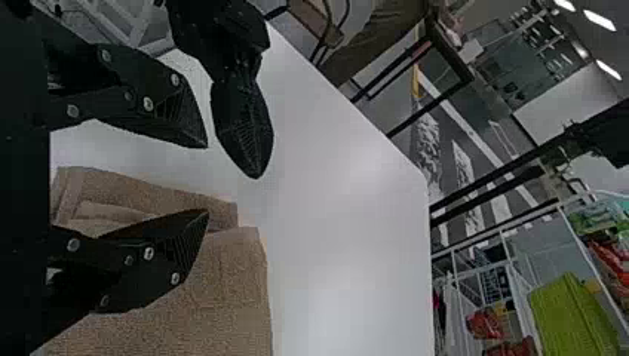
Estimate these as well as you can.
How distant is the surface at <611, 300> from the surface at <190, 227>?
1473 millimetres
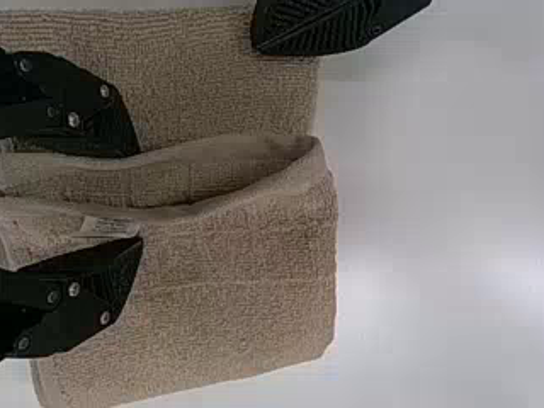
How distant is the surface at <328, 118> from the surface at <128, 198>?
126 millimetres
